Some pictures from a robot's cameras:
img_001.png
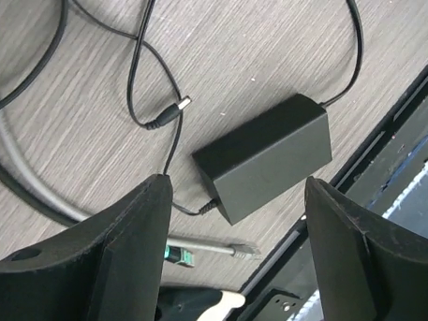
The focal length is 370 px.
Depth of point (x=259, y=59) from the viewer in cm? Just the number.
26.7
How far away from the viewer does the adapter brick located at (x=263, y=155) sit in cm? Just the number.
27.0
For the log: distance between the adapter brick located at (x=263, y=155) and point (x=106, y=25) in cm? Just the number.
13.6
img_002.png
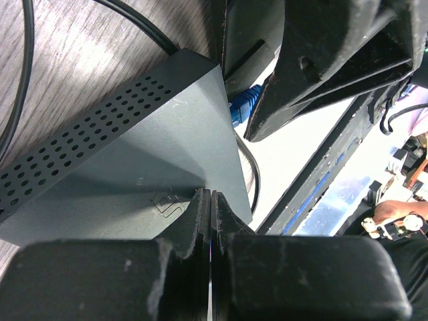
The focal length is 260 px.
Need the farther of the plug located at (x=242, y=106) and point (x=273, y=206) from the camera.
point (x=273, y=206)
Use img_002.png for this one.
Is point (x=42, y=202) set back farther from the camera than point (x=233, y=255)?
Yes
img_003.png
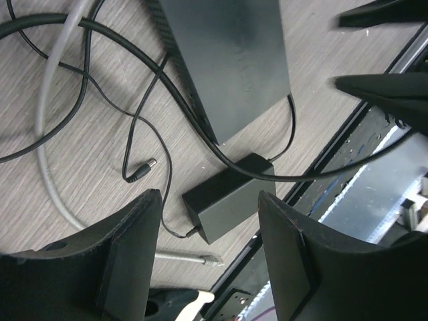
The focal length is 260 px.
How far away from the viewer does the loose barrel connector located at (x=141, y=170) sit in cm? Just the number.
23.8
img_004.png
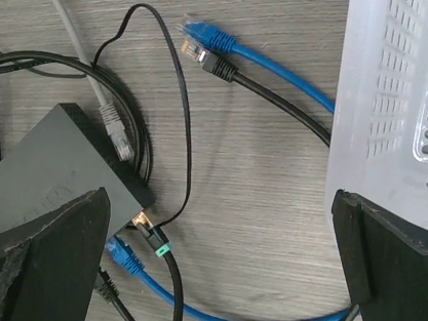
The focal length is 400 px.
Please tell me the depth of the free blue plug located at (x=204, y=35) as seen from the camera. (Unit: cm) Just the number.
26.8
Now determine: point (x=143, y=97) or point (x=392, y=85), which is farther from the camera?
point (x=143, y=97)
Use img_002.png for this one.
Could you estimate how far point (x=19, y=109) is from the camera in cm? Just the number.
9.3
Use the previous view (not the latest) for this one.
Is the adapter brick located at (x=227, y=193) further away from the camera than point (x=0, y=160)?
Yes
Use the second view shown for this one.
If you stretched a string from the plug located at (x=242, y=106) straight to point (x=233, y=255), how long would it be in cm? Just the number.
12.1
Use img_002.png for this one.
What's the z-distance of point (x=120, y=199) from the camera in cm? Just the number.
11.0
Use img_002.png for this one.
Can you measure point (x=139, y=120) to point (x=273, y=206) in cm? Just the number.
26.8
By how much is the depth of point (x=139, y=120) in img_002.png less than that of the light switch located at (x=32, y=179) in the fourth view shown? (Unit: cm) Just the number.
22.2
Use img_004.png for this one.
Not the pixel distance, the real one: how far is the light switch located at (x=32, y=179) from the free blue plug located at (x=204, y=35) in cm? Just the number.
17.6
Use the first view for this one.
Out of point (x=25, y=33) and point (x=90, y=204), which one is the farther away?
point (x=90, y=204)
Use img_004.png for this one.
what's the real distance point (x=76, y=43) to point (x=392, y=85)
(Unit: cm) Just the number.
23.7
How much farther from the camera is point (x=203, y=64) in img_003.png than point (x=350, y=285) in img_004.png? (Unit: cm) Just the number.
6.9
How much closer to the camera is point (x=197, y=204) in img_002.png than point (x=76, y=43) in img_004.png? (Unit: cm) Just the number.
20.1
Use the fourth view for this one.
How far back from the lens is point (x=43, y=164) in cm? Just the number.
31.4
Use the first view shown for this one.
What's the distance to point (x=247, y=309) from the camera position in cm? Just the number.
44.6
